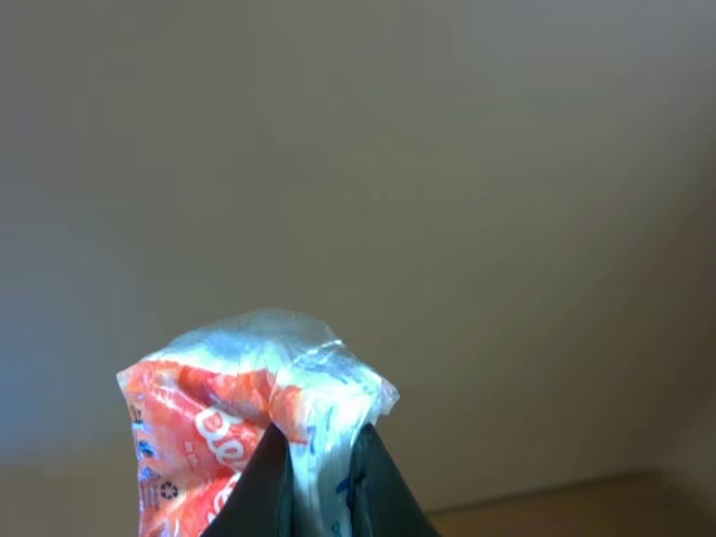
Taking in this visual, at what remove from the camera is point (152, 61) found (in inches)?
8.16

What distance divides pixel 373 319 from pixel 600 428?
0.301 m

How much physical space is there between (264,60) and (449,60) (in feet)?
0.316

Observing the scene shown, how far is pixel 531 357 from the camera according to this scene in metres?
0.384

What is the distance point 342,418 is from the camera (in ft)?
0.279

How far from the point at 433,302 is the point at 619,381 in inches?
9.32

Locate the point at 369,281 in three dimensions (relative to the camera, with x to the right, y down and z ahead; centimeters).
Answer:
(0.6, 0.8, 29.0)

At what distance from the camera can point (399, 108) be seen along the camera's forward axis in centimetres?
25.4

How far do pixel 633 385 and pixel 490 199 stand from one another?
27.7 centimetres

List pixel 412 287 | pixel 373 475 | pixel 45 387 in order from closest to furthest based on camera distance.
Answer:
pixel 373 475
pixel 45 387
pixel 412 287

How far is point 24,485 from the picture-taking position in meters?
0.267

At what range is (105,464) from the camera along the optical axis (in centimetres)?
28.2

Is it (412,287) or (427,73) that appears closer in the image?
(427,73)

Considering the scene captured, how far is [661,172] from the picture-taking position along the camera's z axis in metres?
0.339

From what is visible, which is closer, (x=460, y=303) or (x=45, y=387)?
(x=45, y=387)

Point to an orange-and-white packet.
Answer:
[242,415]

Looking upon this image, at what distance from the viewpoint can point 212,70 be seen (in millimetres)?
217

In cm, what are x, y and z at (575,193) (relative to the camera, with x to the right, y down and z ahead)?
(13.9, -4.8, 32.0)
